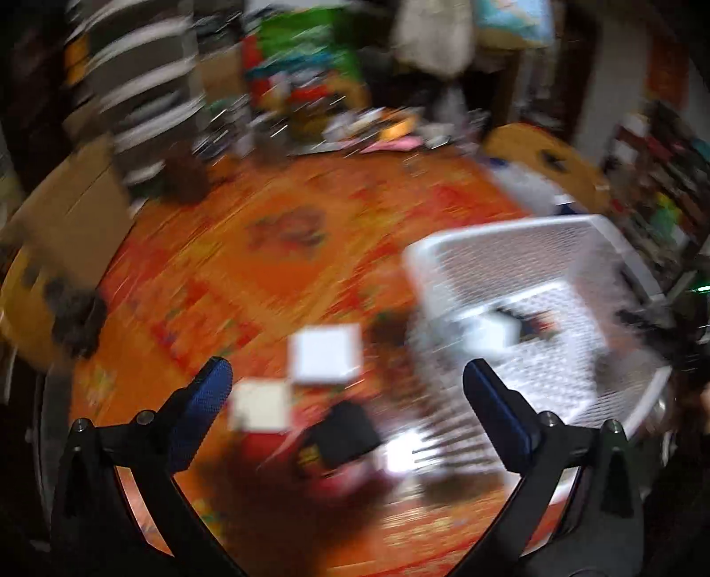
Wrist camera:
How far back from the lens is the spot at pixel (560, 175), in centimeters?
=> Around 56.0 cm.
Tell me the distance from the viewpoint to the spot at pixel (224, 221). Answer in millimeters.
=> Looks like 422 mm.
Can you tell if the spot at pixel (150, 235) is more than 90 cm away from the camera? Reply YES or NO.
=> NO.
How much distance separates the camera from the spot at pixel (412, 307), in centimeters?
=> The depth is 31.7 cm.
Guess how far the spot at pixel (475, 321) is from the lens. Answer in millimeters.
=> It's roughly 287 mm from the lens.
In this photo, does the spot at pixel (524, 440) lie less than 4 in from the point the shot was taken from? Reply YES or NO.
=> YES.
